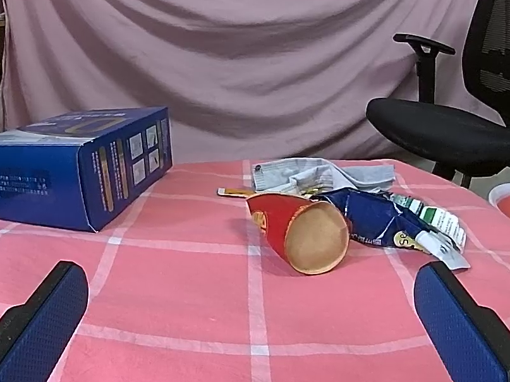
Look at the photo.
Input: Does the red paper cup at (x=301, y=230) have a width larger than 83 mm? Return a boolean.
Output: False
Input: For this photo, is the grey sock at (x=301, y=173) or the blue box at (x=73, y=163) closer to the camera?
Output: blue box
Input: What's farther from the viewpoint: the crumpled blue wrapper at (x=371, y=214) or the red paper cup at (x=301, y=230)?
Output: crumpled blue wrapper
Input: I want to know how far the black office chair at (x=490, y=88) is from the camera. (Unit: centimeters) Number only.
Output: 106.6
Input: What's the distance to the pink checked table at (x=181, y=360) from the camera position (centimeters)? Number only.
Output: 17.7
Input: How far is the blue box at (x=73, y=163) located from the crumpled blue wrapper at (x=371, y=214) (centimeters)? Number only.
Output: 23.8
